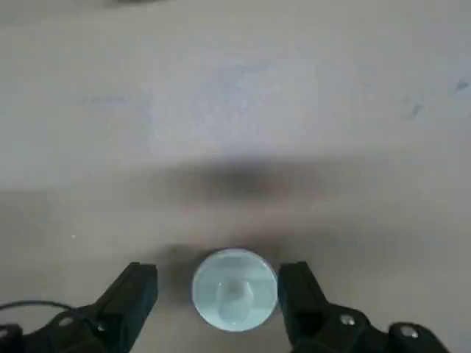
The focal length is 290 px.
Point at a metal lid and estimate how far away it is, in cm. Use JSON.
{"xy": [234, 289], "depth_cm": 20.5}
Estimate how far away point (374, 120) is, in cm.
19.0
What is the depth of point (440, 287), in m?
0.20
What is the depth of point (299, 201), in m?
0.20
